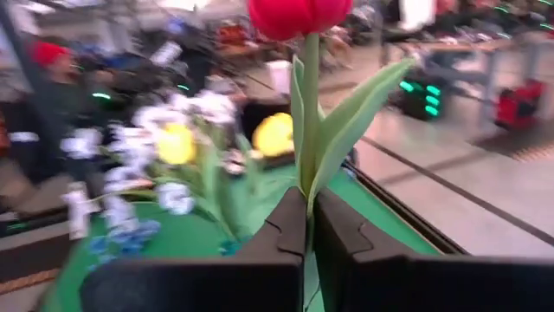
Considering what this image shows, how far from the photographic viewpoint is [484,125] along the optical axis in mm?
2997

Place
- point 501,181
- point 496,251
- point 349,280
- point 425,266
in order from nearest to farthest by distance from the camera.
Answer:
point 425,266
point 349,280
point 496,251
point 501,181

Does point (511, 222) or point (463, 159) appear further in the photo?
point (463, 159)

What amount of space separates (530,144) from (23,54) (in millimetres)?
3388

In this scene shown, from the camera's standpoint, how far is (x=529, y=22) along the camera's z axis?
2.83 meters

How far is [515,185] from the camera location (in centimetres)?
199.8

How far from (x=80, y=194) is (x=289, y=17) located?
2.833ft

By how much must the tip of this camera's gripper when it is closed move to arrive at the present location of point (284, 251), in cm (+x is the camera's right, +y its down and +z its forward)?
(-0.9, 0.2, -4.9)

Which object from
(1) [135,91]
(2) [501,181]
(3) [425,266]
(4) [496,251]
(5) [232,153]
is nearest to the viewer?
(3) [425,266]

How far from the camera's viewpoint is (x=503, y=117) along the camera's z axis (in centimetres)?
285.4

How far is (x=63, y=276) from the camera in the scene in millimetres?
581

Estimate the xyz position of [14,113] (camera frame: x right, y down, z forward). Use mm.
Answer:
(-1932, -306, 2053)

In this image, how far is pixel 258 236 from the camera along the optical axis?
6.7 centimetres

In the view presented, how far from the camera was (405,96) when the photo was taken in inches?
142.02

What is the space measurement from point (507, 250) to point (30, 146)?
10.587 feet

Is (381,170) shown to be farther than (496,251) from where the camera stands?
Yes

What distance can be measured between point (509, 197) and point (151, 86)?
2303 mm

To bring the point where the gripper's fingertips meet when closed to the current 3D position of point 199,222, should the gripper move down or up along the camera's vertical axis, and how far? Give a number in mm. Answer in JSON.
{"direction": "down", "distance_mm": 151}

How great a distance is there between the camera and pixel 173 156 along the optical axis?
0.30 metres

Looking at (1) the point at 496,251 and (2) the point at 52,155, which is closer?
(1) the point at 496,251

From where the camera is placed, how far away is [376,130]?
3.35m

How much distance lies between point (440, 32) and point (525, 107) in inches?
51.25

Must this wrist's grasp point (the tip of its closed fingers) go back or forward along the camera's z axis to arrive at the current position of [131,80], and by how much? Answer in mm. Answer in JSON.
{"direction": "forward", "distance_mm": 443}

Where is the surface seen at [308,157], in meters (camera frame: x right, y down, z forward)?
(0.012, 0.001, 0.102)

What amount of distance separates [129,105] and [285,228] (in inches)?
21.52

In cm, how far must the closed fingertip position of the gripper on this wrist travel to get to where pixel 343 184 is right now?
69.1

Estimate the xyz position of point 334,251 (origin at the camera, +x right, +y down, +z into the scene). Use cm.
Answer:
(1.5, 2.4, 7.0)
